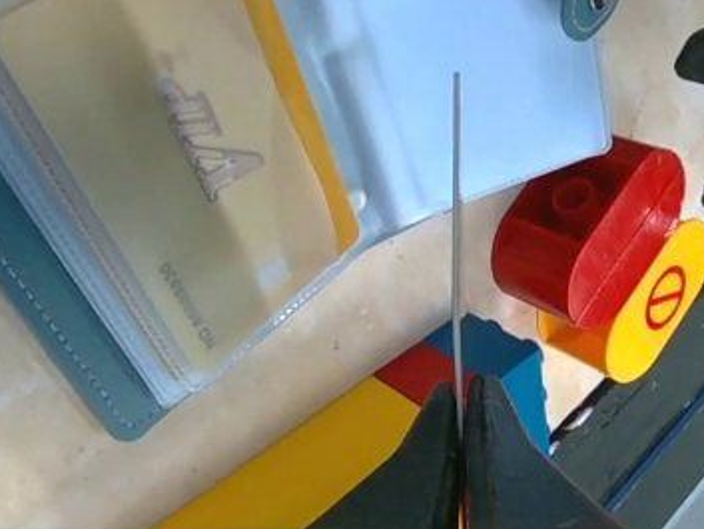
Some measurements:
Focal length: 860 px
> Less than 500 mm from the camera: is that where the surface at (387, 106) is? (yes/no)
yes
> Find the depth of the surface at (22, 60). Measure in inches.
The depth is 6.2 in.
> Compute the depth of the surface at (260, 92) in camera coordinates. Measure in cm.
Somewhere near 18.8 cm.
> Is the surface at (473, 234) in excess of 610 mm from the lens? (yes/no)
no
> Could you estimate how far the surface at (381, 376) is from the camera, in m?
Close to 0.252 m.
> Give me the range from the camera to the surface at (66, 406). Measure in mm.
That's 197 mm.
